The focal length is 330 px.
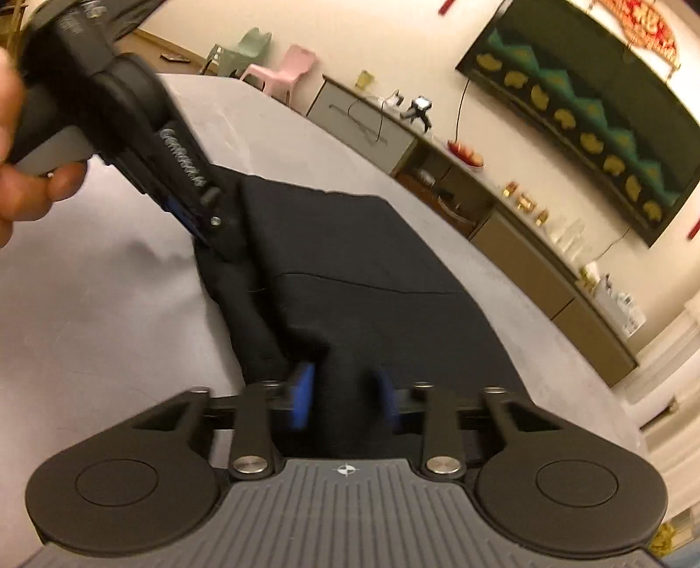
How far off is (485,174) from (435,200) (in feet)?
1.245

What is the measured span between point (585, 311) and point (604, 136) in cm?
85.7

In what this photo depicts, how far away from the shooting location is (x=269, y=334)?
16.0cm

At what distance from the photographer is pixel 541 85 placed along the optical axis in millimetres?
1130

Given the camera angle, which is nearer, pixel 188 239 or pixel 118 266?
pixel 118 266

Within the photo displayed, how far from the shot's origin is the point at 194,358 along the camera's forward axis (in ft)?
0.506

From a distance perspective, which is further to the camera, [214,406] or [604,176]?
[604,176]

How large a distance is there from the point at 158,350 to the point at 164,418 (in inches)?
3.47

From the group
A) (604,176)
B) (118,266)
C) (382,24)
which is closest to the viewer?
(118,266)

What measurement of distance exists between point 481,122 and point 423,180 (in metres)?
0.489

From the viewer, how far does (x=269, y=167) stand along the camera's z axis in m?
0.337

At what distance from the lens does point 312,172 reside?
379mm

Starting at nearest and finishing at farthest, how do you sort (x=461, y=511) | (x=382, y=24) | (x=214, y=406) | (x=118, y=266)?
1. (x=461, y=511)
2. (x=214, y=406)
3. (x=118, y=266)
4. (x=382, y=24)

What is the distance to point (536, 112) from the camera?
120.9 centimetres

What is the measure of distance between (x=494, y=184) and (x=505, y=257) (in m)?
0.447

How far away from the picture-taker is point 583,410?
1.106ft

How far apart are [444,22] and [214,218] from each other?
6.292ft

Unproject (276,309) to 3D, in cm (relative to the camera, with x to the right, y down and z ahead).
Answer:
(-3.6, 0.7, 16.5)

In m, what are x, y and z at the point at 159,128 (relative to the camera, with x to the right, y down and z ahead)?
(-0.100, -0.089, 0.138)

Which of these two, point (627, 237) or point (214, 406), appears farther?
point (627, 237)

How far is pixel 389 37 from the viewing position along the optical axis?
1.462m

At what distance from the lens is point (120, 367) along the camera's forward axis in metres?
0.128

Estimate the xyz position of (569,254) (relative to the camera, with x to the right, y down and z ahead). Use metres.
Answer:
(1.105, -0.206, 1.355)
